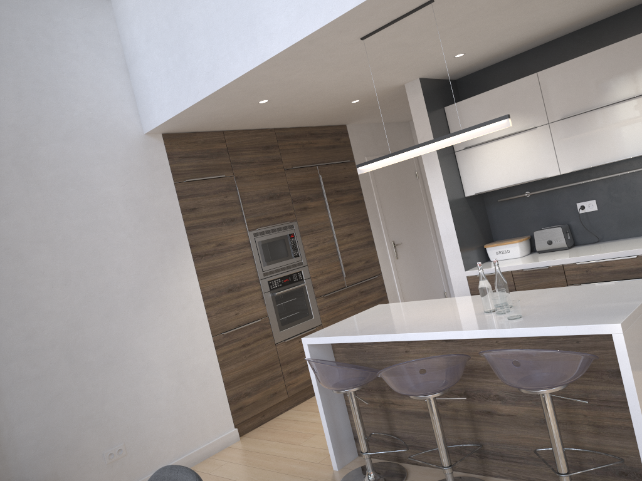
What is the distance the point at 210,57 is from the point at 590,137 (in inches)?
108

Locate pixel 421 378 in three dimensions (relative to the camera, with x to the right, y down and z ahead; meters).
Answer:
(0.47, 0.65, 2.61)

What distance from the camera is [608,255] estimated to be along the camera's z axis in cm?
384

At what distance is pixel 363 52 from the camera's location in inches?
139

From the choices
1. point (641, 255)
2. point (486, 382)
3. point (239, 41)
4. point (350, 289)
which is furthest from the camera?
point (350, 289)

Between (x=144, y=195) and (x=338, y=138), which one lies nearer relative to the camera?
(x=144, y=195)

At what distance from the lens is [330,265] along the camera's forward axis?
17.9ft

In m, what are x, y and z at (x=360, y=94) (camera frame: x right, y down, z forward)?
(0.33, -1.23, 4.69)

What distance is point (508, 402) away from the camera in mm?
2774

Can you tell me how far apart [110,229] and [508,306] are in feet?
9.02

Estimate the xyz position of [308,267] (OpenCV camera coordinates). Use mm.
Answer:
(-115, 257, 5242)

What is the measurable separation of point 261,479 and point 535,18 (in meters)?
3.51

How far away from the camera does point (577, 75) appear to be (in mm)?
4027

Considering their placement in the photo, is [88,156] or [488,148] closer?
[88,156]

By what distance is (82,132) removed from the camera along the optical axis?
3.91 metres

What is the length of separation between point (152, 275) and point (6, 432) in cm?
135

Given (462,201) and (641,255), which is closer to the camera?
(641,255)

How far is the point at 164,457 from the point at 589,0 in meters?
4.21

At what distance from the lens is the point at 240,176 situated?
4.84m

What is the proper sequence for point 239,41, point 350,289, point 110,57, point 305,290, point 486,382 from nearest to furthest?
point 486,382 → point 239,41 → point 110,57 → point 350,289 → point 305,290

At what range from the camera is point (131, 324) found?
394 centimetres

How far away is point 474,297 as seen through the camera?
11.2 feet

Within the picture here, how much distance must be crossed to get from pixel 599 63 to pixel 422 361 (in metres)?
2.70
